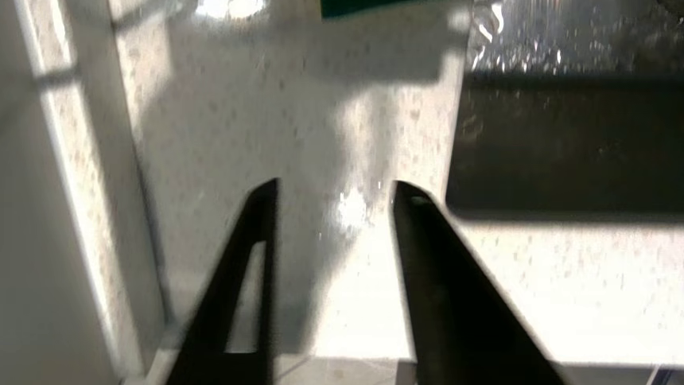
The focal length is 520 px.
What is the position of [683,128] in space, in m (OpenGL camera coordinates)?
(0.233, 0.043, -0.377)

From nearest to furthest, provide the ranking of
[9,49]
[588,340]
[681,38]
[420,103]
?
[9,49], [420,103], [588,340], [681,38]

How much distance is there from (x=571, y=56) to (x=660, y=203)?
20.0cm

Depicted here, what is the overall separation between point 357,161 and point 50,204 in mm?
146

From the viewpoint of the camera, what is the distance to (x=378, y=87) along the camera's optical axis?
25.3 cm

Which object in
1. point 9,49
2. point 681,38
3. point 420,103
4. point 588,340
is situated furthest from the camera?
point 681,38

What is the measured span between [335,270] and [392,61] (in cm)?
11.8

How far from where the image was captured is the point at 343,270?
294 mm

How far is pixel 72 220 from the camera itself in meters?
0.228

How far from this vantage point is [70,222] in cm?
22.5

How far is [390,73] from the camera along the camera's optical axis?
0.250 meters

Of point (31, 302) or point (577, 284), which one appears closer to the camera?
point (31, 302)

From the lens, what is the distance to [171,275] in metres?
0.297

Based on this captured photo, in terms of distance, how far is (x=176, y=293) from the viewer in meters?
0.302

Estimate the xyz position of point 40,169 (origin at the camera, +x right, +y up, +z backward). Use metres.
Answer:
(-0.124, 0.009, -0.204)

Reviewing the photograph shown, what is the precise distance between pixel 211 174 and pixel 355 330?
12.4 centimetres

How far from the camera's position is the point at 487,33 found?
45.3 centimetres

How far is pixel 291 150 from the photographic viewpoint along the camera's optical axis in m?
0.268

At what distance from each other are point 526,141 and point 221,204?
0.202 metres

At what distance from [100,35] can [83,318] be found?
13.2 centimetres

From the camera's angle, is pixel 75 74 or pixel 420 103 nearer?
pixel 75 74

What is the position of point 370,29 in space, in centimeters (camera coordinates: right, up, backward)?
(1.2, 7.4, -24.0)

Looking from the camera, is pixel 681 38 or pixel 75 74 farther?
pixel 681 38
